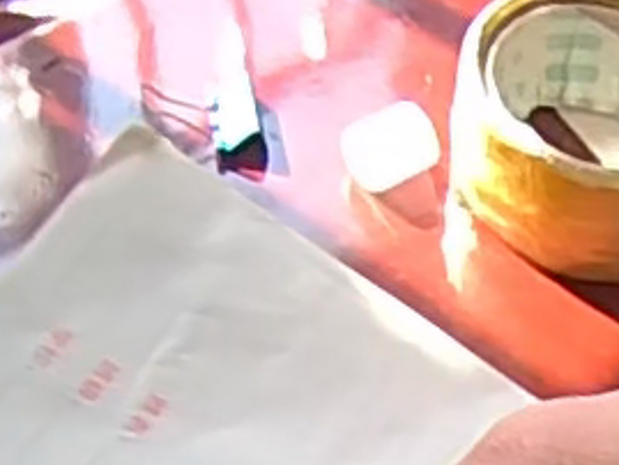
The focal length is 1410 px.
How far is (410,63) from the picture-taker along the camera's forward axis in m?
0.546

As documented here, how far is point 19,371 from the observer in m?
0.416

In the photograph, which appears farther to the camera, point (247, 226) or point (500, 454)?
point (247, 226)

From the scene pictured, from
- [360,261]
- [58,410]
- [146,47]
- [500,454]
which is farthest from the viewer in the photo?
[146,47]

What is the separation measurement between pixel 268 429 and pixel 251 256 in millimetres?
54

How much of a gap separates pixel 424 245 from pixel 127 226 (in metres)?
0.105

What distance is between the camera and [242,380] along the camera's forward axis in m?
0.414

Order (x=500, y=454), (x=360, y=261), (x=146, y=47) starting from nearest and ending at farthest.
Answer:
(x=500, y=454)
(x=360, y=261)
(x=146, y=47)

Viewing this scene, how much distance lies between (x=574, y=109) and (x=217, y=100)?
0.432ft

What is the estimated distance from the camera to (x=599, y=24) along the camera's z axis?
1.620 feet

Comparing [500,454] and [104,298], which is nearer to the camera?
[500,454]

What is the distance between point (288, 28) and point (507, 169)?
135 millimetres

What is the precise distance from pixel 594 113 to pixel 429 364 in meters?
0.147

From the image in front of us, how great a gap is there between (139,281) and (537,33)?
172 mm

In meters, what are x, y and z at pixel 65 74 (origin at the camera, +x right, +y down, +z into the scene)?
(-0.093, -0.060, 0.541)

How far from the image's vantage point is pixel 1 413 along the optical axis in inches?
16.16

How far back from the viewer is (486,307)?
1.517 feet

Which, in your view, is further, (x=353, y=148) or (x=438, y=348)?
(x=353, y=148)

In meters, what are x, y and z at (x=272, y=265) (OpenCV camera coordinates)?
(-0.011, 0.010, 0.428)

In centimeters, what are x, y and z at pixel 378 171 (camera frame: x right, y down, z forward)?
(2.4, -2.1, 49.2)

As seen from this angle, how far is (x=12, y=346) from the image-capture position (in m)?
0.420

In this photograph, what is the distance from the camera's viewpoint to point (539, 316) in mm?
457

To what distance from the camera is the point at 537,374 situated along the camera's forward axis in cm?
44.6
